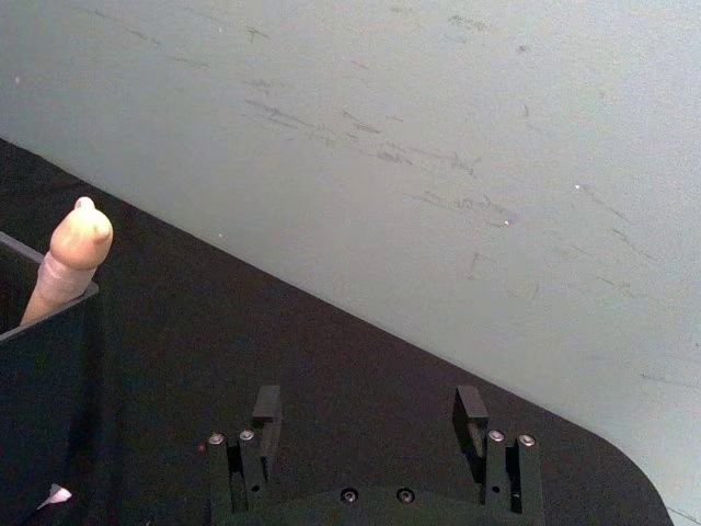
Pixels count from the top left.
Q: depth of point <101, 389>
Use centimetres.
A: 27.6 centimetres
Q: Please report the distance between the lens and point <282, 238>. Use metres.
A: 0.456 metres
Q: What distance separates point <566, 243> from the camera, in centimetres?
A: 37.5 centimetres
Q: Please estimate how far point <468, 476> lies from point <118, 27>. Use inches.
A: 20.3 inches
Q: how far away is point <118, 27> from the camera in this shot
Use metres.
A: 0.424 metres
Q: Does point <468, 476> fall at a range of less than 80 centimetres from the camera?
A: yep
